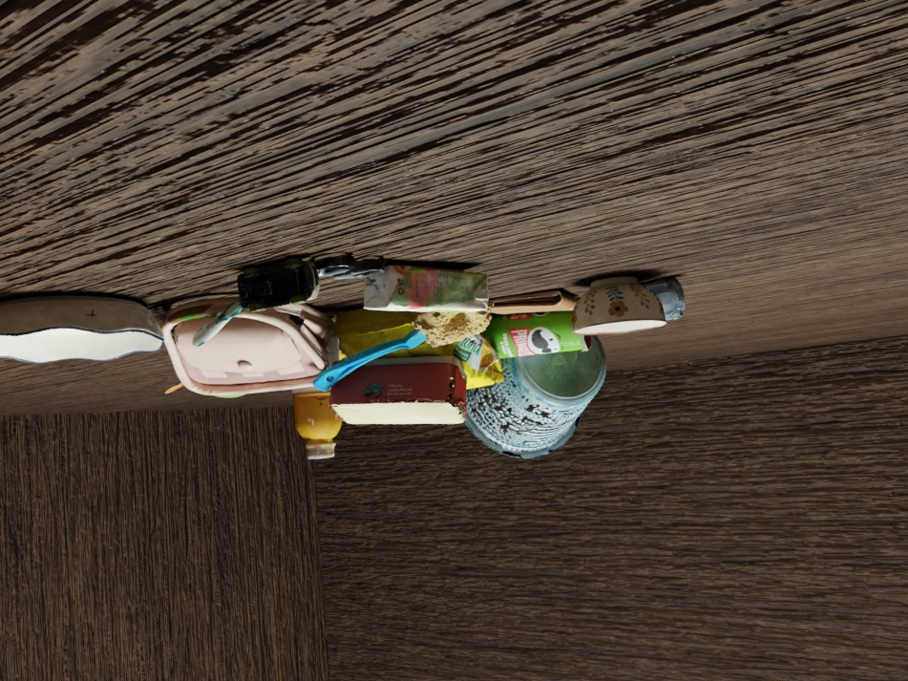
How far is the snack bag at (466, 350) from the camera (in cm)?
118.3
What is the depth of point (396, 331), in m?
1.02
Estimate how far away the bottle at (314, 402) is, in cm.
119.2
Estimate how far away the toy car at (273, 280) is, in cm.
81.7
